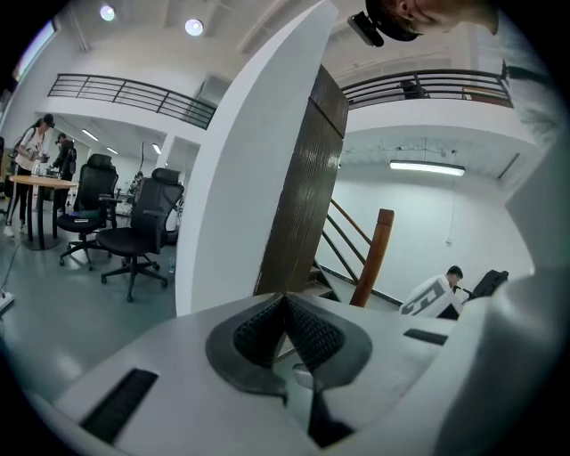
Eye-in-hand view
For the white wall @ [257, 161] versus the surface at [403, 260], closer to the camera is the white wall @ [257, 161].
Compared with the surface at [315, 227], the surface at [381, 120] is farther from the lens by 95 cm.
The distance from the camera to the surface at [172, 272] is 127 cm.
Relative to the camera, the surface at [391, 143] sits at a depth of 161 cm.
